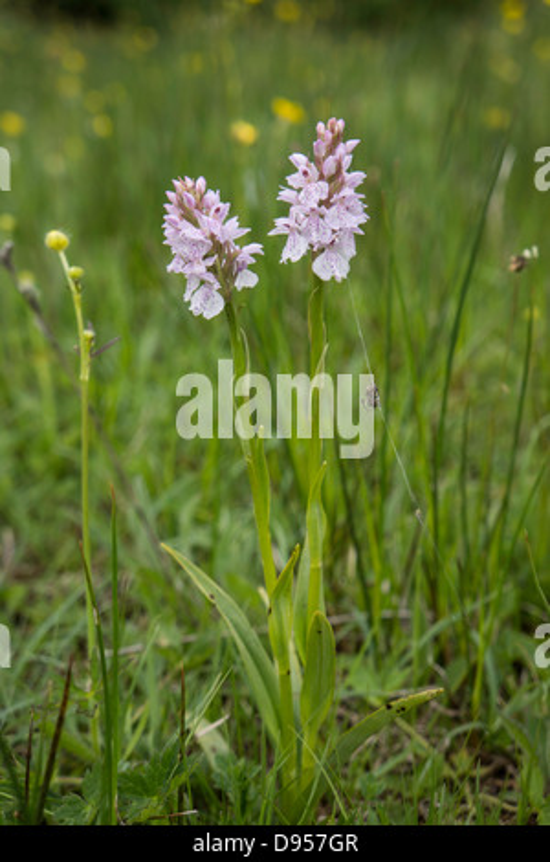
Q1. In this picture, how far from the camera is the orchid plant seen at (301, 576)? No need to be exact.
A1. That's 43 centimeters.

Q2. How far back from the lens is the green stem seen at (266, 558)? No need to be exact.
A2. It's about 41 centimeters away.

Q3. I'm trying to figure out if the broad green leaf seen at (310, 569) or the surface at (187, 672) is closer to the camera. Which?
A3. Going with the broad green leaf seen at (310, 569).

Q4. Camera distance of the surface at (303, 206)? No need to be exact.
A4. 37 centimeters, roughly.

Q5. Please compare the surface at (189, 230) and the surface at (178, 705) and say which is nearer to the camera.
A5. Looks like the surface at (189, 230).

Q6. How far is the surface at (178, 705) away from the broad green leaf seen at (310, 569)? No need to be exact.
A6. Approximately 11 centimeters.

